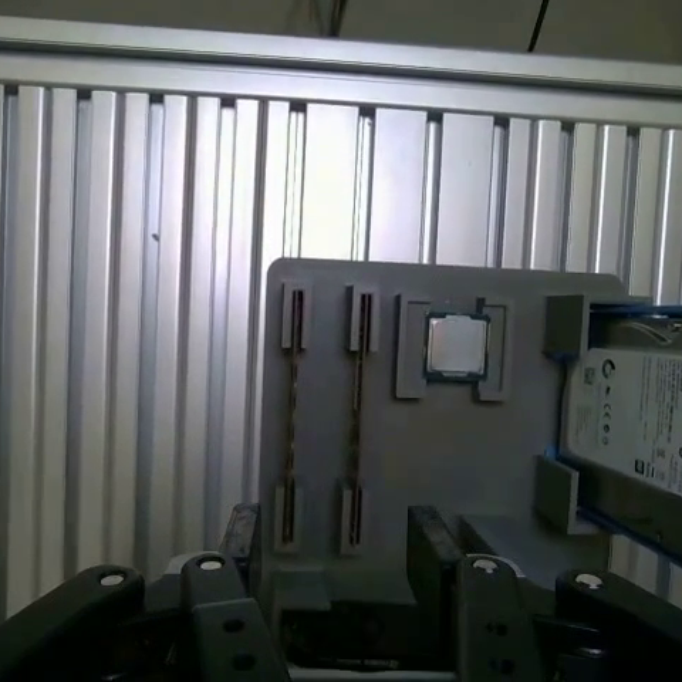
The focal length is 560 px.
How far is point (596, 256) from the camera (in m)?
0.33
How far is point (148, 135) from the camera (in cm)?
31.3
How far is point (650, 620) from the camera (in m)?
0.09
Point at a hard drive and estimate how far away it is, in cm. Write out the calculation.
Pixel: (655, 441)
Edges: (654, 309), (654, 544)
Size in pixels = 544 − 309 = 235 px
Real size ≈ 10.4 cm
Depth = focal length × real size ÷ size in pixels = 560 × 10.4 ÷ 235 = 24.8 cm
